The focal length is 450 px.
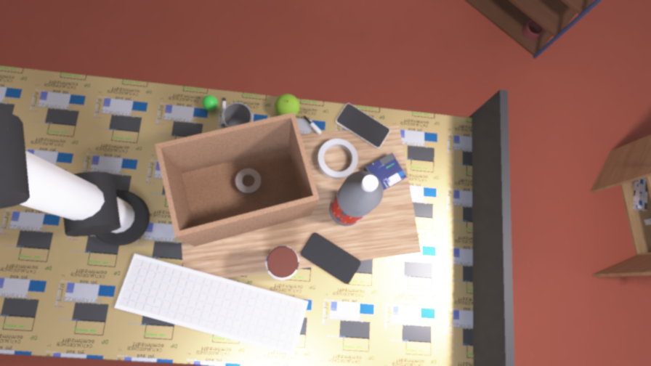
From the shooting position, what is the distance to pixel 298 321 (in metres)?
1.08

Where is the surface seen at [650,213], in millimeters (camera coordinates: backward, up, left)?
(-2193, -151, -1586)

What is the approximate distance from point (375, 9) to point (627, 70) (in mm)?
1375

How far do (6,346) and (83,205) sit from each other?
481mm

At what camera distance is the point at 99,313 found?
1.05 meters

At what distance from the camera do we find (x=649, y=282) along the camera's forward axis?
2.13m

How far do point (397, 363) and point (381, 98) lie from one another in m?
1.39

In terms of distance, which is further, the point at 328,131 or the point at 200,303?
the point at 328,131

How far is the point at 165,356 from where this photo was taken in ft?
3.43

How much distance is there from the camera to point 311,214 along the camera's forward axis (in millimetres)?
1144

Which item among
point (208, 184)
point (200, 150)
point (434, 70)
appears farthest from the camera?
point (434, 70)

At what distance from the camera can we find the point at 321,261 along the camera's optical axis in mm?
1126

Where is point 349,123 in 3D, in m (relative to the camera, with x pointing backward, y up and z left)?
(-1.217, 0.160, -0.066)

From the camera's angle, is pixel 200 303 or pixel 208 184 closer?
pixel 200 303

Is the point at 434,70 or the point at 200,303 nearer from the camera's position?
the point at 200,303

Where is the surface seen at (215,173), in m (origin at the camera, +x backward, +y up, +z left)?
(-1.152, 0.023, 0.282)

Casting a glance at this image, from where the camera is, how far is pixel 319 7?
2266mm

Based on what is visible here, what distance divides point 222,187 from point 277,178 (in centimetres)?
14.0

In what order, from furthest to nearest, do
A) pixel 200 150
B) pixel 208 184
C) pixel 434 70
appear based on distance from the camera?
pixel 434 70 > pixel 208 184 > pixel 200 150

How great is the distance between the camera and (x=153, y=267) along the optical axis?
3.515 feet

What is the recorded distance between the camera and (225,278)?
108.8 cm

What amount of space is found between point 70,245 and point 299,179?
57.1 cm

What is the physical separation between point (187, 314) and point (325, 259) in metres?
0.35
